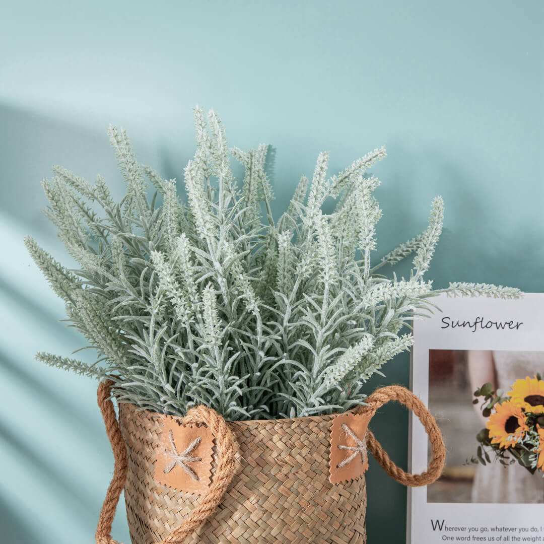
The span of the basket rim along its longest direction is 20.0 cm.
The longest visible dimension of the green foliage is 43.5 cm.
Comparing the tan leather patch near (184, 457) with the rope handle loop near (426, 422), the object at greater depth is the rope handle loop.
The depth of the basket rim is 54.7 cm.
The width across the rope handle loop near (426, 422) works out to 7.1 cm.
